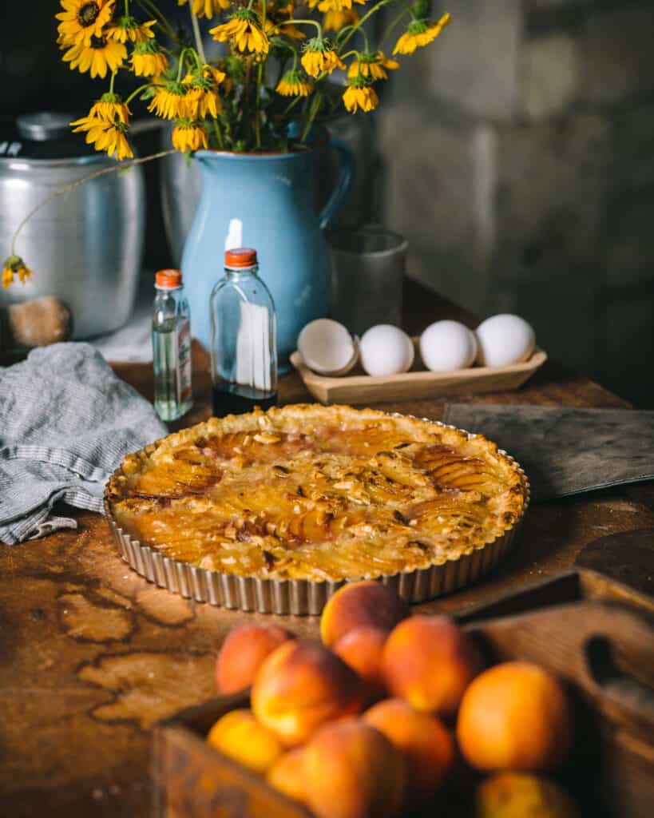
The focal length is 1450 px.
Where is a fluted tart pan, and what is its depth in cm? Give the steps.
Pixel: (307, 589)
Opposite edges: (131, 567), (507, 550)
Span in pixels = √((507 - 131)² + (567 - 550)²) = 376 px
Physical span ≈ 25.2 cm
Distance from the camera = focal length · physical span / span in pixels = 1450 · 25.2 / 376 = 97.2 cm
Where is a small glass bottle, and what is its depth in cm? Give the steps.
Pixel: (243, 337)
Opposite edges: (241, 247), (243, 410)
Span in pixels = √((243 - 241)² + (410 - 247)²) = 163 px
Physical span ≈ 13.9 cm
Distance from the camera = focal length · physical span / span in pixels = 1450 · 13.9 / 163 = 123.7 cm
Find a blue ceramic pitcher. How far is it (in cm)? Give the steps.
Pixel: (265, 229)
Opposite edges: (271, 154), (279, 368)
Span in pixels = √((279 - 271)² + (368 - 154)²) = 214 px
Physical span ≈ 19.0 cm
Distance from the camera = focal length · physical span / span in pixels = 1450 · 19.0 / 214 = 128.7 cm
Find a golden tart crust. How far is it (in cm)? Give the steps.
Pixel: (319, 492)
Opposite edges: (106, 496), (525, 492)
Span in pixels = √((525 - 106)² + (496 - 492)²) = 419 px
Physical span ≈ 30.9 cm
Distance from the camera = focal length · physical span / span in pixels = 1450 · 30.9 / 419 = 106.9 cm
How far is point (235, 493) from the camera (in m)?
1.076
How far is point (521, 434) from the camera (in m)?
1.191
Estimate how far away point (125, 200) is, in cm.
138.5
